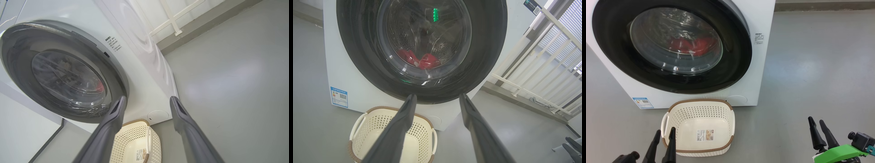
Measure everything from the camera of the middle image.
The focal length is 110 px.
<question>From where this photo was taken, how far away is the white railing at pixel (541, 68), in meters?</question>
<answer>1.363</answer>
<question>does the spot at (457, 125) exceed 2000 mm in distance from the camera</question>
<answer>no</answer>
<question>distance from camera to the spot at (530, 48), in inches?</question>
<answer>49.7</answer>
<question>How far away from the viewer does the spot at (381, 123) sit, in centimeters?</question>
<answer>51.9</answer>
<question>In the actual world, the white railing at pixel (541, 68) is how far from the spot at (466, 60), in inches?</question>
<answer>63.1</answer>
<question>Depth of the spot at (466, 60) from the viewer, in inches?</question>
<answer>14.7</answer>
